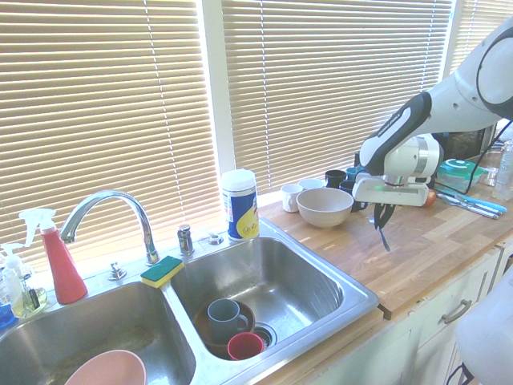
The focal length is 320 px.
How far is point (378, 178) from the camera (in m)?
0.86
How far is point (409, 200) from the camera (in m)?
0.88
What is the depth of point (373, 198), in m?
0.88
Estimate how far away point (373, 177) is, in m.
0.86
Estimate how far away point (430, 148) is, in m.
0.70
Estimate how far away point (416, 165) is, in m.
0.70
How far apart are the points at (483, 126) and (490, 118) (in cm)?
2.9
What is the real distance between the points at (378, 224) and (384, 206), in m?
0.07
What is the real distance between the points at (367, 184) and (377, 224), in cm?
14.6
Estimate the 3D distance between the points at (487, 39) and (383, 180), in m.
0.45
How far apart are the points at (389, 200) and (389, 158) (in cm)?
23.1
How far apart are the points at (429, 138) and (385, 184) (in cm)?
17.7
